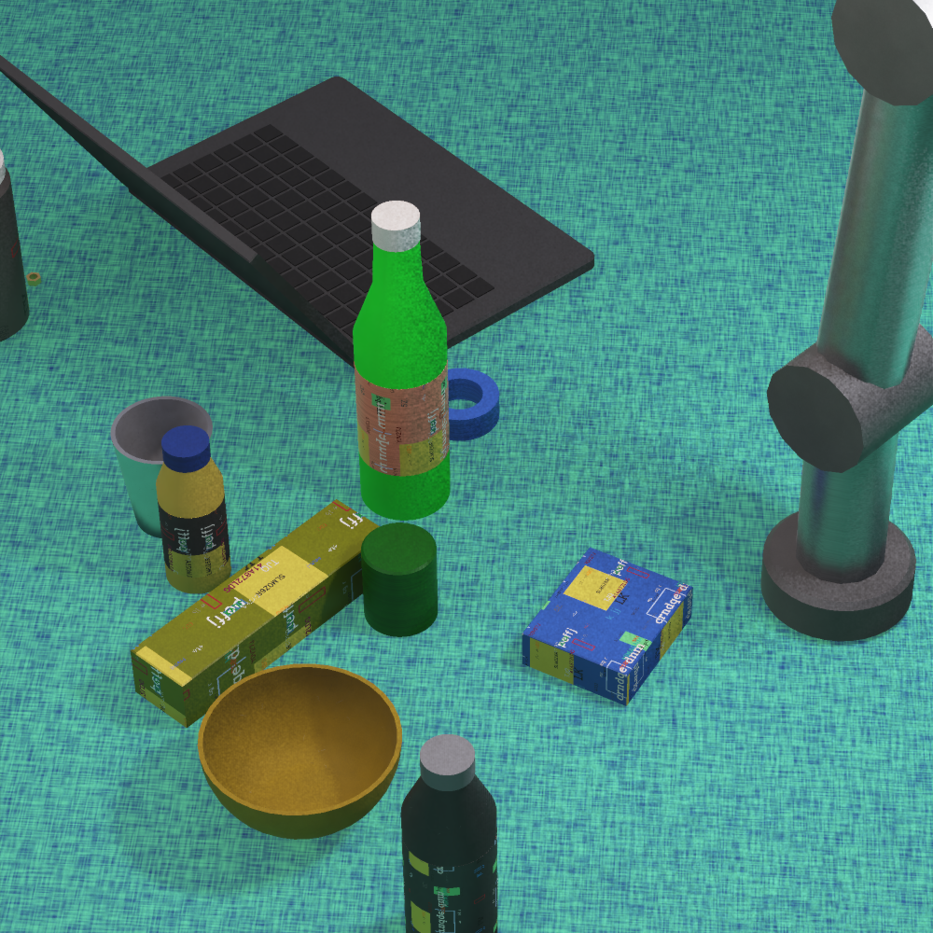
I'd like the distance from the camera to the bottle at (450, 843). Report lengths in metres.
Answer:
1.63m.
i need the depth for the cylinder at (399, 579)
Report lengths in metres.
Answer:
1.86m.
Say the depth of the point at (400, 522). Report lengths in metres.
Answer:
1.98m.
The laptop at (324, 202) is it farther from camera than the point at (418, 820)? True or false?
Answer:
True.
depth from camera for the point at (278, 633)
Report lengths in metres.
Answer:
1.87m.
